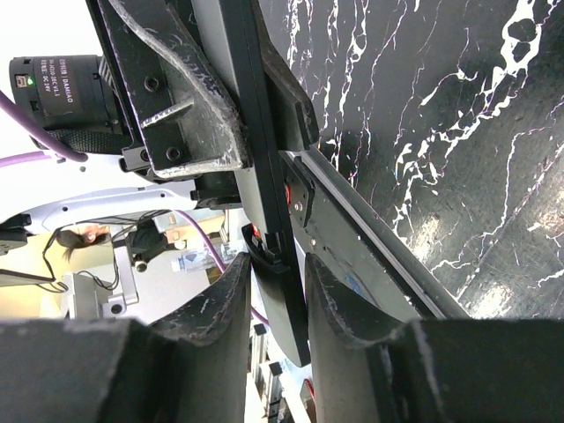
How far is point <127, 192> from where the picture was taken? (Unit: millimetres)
420
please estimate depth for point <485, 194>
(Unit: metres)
0.229
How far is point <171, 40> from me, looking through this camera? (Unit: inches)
4.4
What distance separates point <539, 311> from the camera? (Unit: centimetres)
20.9
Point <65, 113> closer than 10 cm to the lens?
No.
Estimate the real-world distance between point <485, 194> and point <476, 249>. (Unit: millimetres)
41
